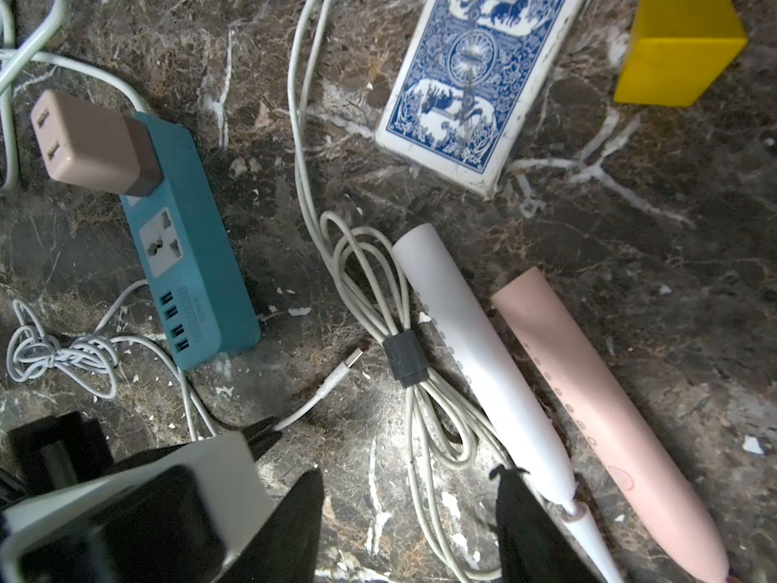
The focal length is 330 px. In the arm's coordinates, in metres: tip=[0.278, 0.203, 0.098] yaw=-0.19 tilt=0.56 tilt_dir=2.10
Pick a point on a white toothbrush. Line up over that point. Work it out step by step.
White toothbrush: at (479, 354)
Where the gripper would land: (470, 392)
Error right in the image ~ 0.009 m
Error up in the image ~ 0.024 m
Image right, in the arm's axes = (cos(yaw), sin(yaw)) = (cos(-0.19), sin(-0.19)) = (0.982, -0.189)
Image up, in the arm's axes = (-sin(yaw), cos(yaw)) = (0.189, 0.982)
Move = error right * image right + error up * image up = 0.009 * (0.982, -0.189) + 0.024 * (0.189, 0.982) = (0.013, 0.022) m
Goal = tip + move = (0.278, 0.203) + (0.013, 0.022) = (0.291, 0.225) m
Length of the move = sqrt(0.013**2 + 0.022**2) = 0.026 m
Lined up already (within 0.02 m)? 0.026 >= 0.02, so no
